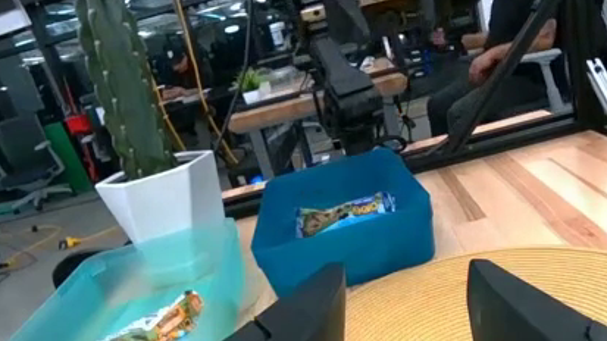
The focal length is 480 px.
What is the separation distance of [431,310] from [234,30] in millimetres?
3827

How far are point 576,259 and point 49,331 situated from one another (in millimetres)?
514

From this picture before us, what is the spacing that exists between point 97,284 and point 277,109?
1.214 m

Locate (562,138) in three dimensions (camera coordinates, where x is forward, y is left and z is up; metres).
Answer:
(0.698, -0.402, 0.051)

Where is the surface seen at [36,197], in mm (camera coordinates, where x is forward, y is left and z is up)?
(4477, 2316, -249)

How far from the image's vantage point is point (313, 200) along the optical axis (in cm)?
68.9

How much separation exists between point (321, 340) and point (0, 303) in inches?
134.26

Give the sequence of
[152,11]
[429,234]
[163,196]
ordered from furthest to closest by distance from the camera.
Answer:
[152,11] → [163,196] → [429,234]

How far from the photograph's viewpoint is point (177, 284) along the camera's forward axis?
0.600 m

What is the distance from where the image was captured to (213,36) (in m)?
3.985

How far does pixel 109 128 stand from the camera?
1.943ft

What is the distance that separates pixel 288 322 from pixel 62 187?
491.9 cm

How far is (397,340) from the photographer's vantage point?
367mm

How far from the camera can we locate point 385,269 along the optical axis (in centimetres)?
46.5

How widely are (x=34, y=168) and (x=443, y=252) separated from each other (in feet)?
15.100

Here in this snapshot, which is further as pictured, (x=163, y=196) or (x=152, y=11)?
(x=152, y=11)

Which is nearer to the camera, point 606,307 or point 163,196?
point 606,307

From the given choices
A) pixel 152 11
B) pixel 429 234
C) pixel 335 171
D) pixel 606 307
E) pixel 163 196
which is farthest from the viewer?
pixel 152 11

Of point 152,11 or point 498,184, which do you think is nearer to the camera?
point 498,184

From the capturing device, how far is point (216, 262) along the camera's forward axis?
598 millimetres

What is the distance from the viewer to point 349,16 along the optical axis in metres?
0.462

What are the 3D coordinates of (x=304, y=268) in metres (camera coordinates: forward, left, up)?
(0.461, -0.002, -0.095)

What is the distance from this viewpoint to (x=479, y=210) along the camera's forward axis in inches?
21.45
